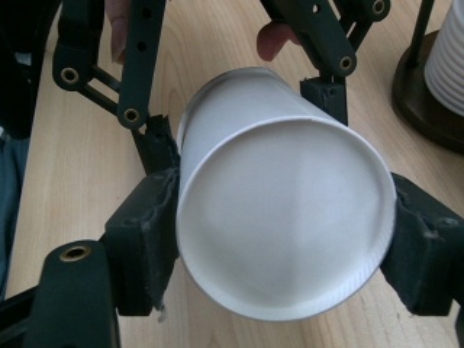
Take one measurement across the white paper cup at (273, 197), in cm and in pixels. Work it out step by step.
True size ≈ 5.0 cm
Opposite edges: (205, 291), (331, 120)
Size in pixels = √((331 − 205)² + (291 − 120)²) = 212 px
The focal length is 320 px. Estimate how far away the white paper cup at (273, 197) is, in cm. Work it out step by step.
Depth = focal length × true size / size in pixels = 320 × 5.0 / 212 = 7.5 cm
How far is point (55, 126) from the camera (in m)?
0.26
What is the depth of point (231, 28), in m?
0.28
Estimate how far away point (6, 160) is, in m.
0.28
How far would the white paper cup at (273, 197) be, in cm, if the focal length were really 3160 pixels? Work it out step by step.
Depth = focal length × true size / size in pixels = 3160 × 5.0 / 212 = 74.5 cm
